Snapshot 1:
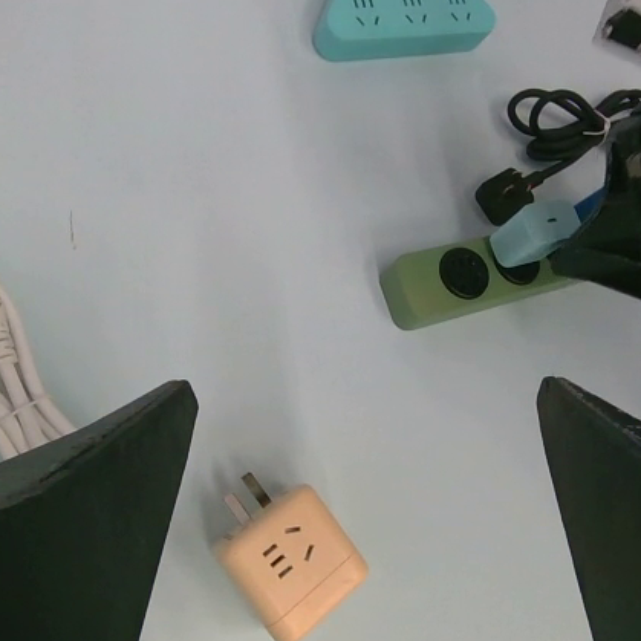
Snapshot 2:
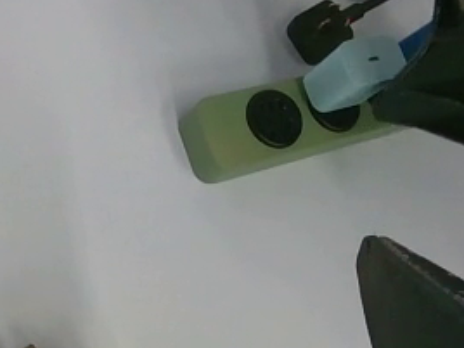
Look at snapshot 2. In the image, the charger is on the right.
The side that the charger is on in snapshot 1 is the right.
